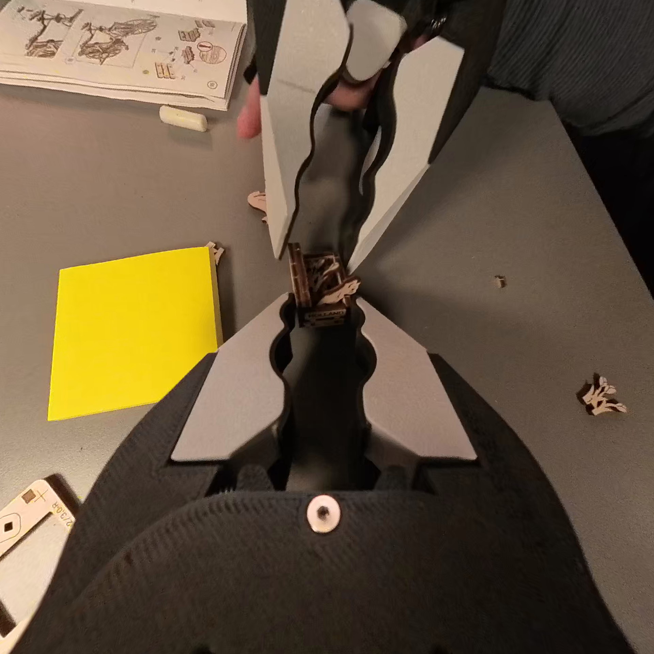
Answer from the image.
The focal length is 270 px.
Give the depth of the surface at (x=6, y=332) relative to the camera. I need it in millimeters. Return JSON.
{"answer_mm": 140}

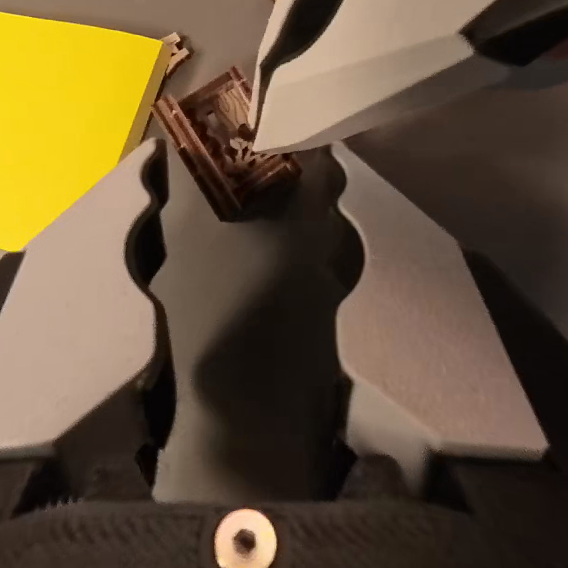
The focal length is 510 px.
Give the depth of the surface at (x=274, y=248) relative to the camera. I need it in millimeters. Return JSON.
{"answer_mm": 149}

